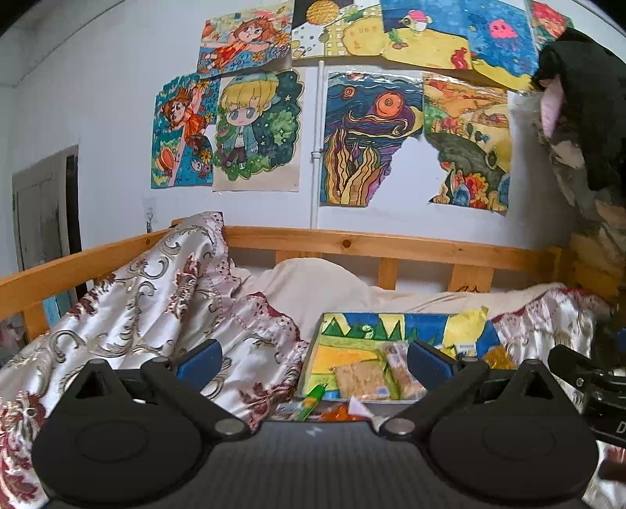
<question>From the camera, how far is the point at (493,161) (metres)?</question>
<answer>It's about 0.636 m away.</answer>
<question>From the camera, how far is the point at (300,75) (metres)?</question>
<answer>Its depth is about 0.663 m.</answer>
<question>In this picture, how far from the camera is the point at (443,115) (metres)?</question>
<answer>Approximately 0.631 m.</answer>
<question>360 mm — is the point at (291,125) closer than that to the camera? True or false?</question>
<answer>false</answer>
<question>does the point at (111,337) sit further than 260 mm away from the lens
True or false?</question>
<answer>true</answer>
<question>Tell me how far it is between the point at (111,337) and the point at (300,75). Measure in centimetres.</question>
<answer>Around 75.8 cm.</answer>
